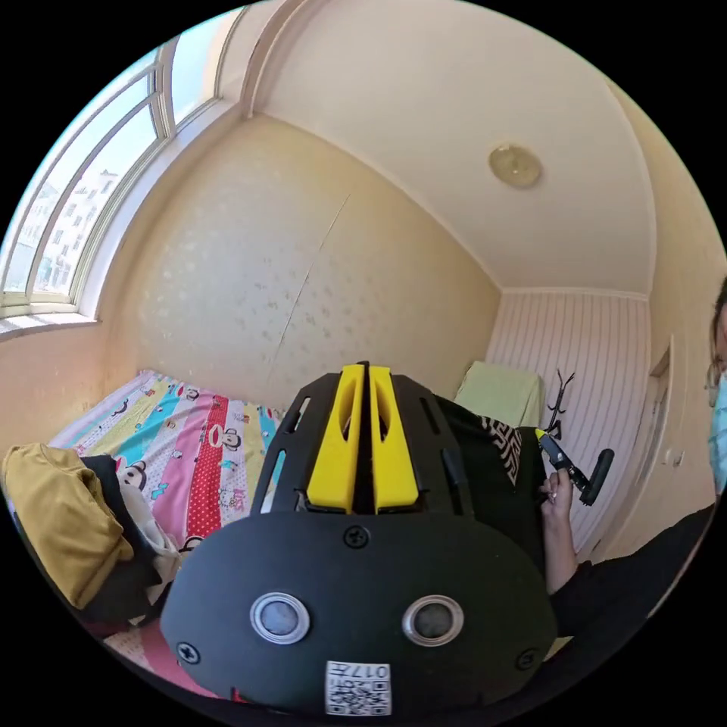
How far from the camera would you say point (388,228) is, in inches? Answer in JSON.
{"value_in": 77.7}
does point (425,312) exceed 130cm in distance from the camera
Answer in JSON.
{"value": true}
